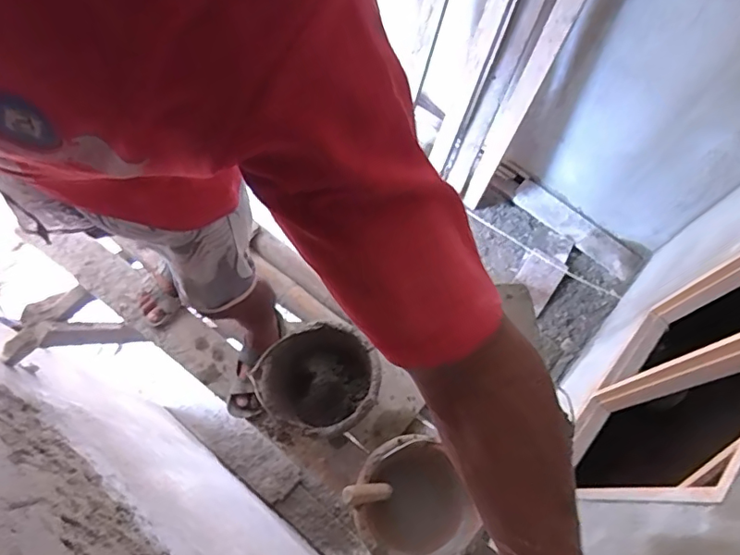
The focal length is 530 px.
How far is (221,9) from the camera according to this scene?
0.168 meters

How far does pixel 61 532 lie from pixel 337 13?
86.1 centimetres

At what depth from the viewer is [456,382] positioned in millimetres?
314

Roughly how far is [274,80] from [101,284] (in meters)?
1.291

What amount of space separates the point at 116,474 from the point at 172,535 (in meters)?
0.203

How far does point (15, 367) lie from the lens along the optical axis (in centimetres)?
131.1

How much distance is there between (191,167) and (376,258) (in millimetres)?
93

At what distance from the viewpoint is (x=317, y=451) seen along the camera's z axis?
1205 mm

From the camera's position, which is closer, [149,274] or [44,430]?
[44,430]

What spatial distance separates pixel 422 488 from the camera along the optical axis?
107.4 centimetres

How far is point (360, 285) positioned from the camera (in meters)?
0.260

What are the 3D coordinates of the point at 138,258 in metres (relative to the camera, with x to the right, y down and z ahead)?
(-0.604, -0.049, 1.358)

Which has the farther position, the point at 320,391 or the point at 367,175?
the point at 320,391

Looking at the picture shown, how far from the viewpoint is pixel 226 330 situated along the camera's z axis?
1339 millimetres

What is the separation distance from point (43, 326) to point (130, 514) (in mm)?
556

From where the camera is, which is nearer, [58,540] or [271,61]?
[271,61]

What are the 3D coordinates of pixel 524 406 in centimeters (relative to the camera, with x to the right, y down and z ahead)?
(8.9, 7.5, 30.6)

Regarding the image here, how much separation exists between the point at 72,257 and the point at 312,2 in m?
1.390

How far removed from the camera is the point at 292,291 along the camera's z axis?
1340 mm

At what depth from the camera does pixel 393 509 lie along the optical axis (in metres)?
1.060

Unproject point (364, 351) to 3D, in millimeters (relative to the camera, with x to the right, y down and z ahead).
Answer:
(-12, 156, 1110)

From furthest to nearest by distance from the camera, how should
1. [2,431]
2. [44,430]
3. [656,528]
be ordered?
[656,528], [44,430], [2,431]

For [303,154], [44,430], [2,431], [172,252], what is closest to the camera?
[303,154]
